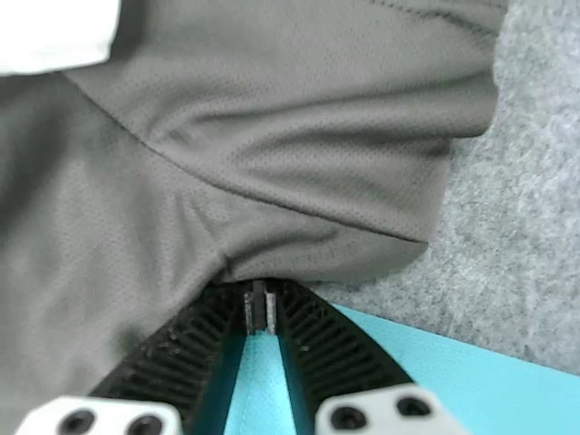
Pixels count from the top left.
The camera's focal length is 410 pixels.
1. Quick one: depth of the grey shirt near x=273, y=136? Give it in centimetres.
13 centimetres.
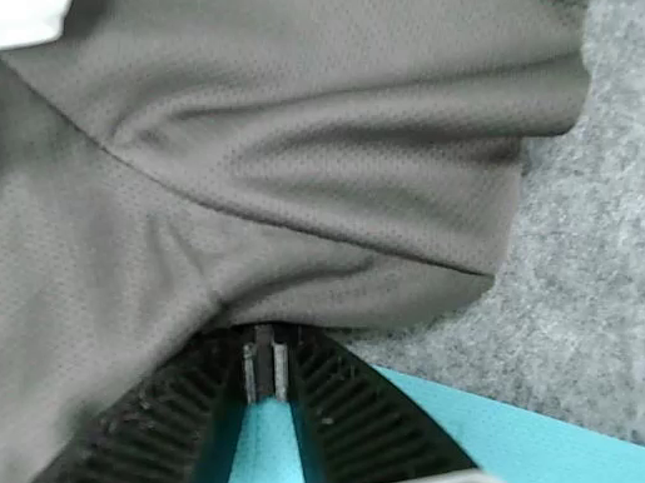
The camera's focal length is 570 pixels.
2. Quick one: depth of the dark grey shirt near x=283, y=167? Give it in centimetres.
13 centimetres.
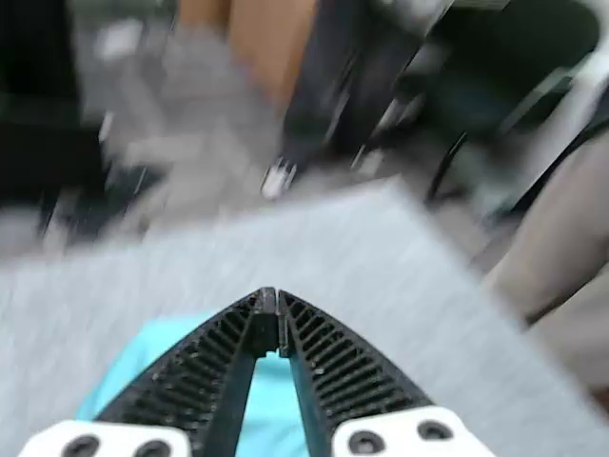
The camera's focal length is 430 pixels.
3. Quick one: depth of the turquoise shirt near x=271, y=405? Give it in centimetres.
34 centimetres.
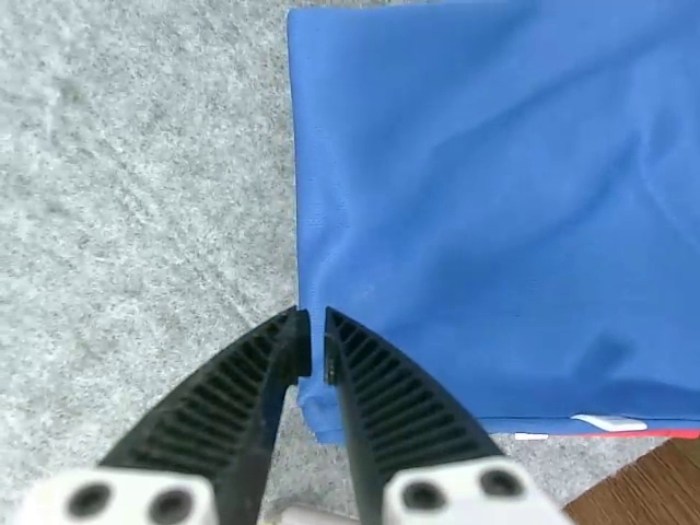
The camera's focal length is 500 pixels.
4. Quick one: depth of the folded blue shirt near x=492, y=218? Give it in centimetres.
17 centimetres.
